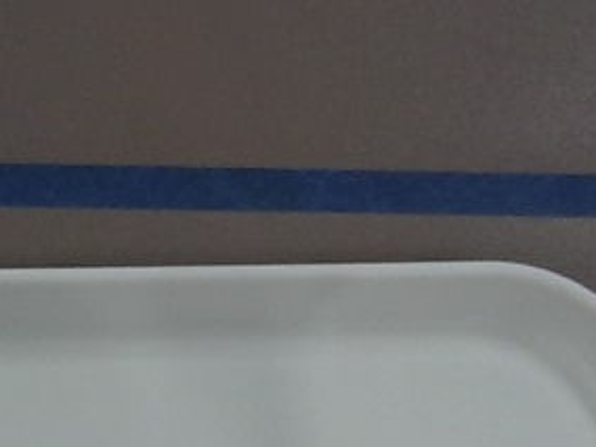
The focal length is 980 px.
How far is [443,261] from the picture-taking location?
0.205m

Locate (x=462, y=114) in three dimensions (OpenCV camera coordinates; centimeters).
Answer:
(3.6, -2.3, 21.9)

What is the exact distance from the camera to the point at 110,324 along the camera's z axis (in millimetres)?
189

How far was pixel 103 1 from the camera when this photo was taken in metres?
0.222

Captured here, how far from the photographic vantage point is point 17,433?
18.1 cm

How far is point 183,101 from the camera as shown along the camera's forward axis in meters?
0.214

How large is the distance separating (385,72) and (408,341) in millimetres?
62

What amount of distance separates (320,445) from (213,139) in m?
0.070

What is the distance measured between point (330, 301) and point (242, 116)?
0.048 meters

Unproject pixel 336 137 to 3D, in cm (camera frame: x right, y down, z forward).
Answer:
(0.8, -1.8, 21.4)

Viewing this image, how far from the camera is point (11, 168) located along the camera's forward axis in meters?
0.204

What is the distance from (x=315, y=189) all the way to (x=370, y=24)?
0.140 ft

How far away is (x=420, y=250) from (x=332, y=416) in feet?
0.133

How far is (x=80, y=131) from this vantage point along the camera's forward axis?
209mm

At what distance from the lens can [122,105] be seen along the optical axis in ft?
0.697

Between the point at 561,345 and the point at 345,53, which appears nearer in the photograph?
the point at 561,345

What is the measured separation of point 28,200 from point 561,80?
0.119m

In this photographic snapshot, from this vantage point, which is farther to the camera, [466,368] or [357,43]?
[357,43]

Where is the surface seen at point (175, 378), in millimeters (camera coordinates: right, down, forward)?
(-24, 30, 188)

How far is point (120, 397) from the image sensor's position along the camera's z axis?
18.5cm
